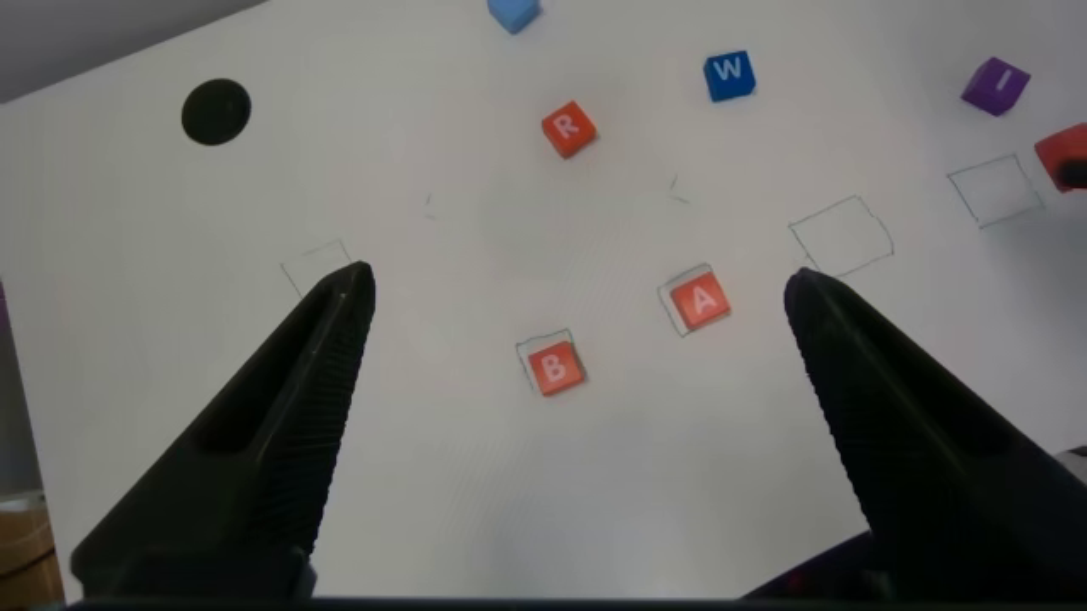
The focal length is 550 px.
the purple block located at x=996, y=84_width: 3 cm
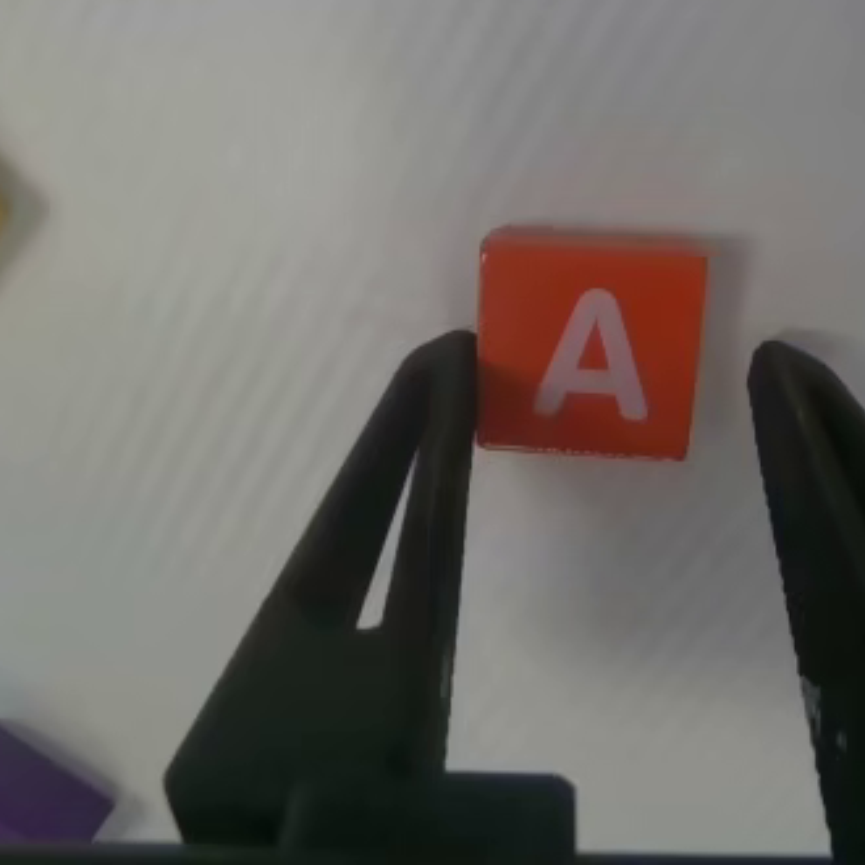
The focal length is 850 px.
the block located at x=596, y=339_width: 3 cm
